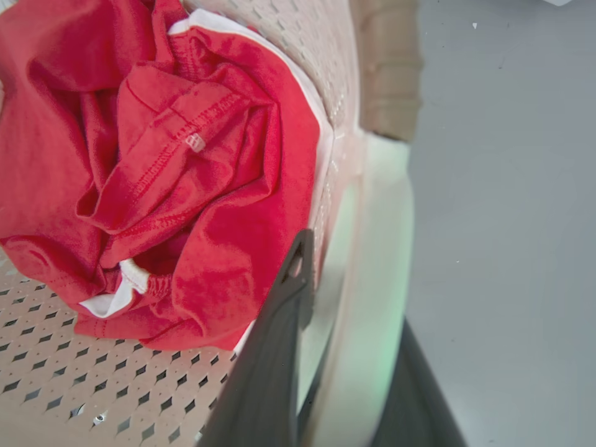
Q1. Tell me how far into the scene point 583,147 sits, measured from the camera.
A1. 351mm

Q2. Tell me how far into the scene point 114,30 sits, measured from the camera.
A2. 168mm

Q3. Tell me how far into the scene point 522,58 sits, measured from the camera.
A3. 343mm

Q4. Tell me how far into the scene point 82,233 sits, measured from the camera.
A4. 196mm

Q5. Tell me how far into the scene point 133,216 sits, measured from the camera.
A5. 181mm

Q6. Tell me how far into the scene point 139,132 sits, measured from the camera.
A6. 172mm

